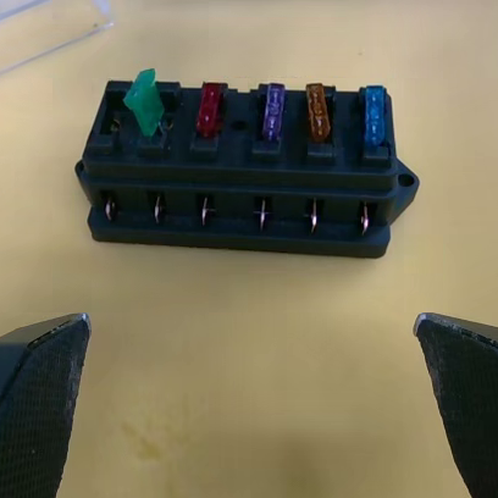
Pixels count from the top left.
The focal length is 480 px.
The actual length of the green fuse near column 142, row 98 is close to 2 centimetres.
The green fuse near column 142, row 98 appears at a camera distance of 14 centimetres.
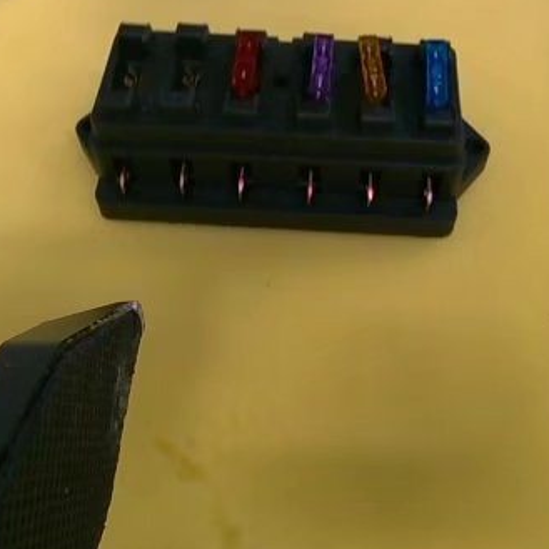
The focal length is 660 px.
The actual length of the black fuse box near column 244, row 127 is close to 10 centimetres.
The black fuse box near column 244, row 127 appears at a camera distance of 16 centimetres.
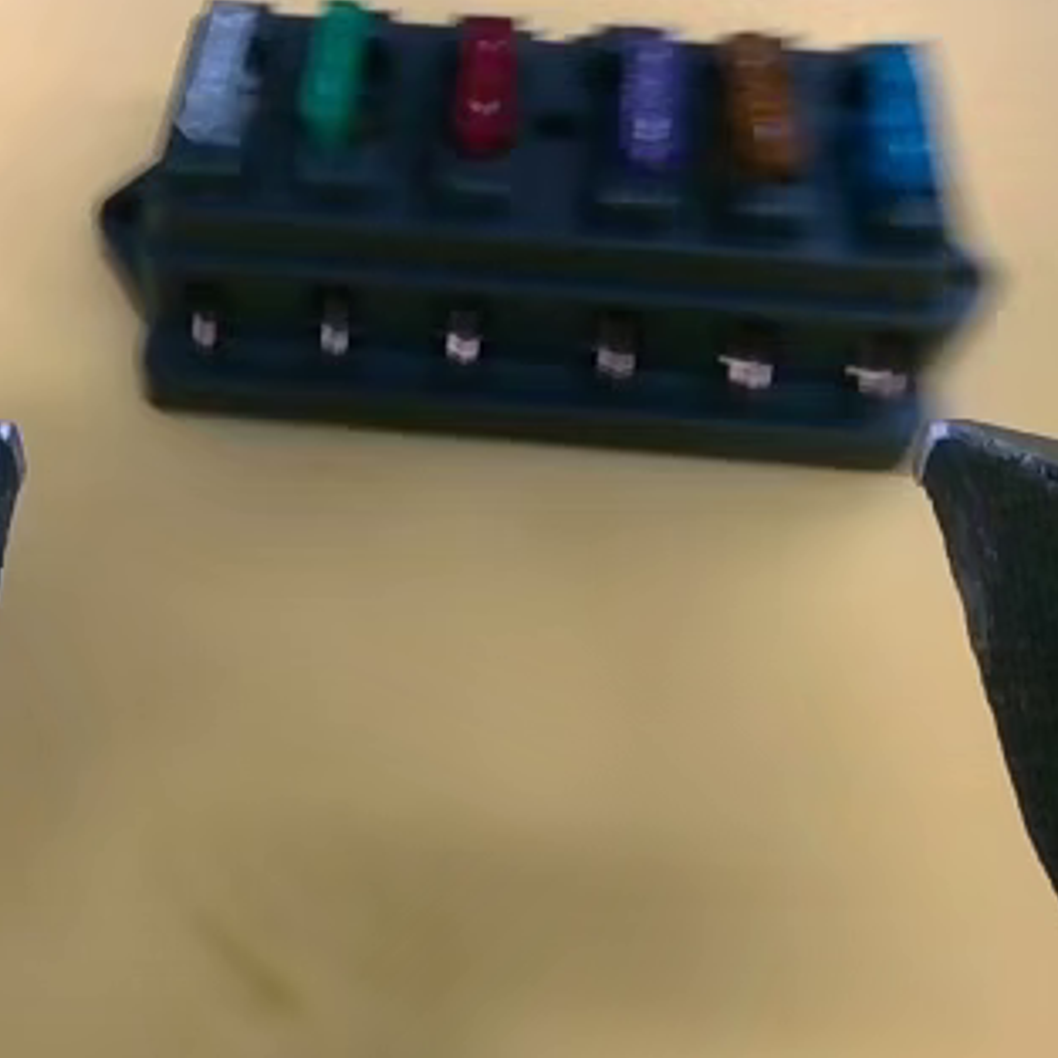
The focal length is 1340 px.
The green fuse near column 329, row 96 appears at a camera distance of 15 centimetres.
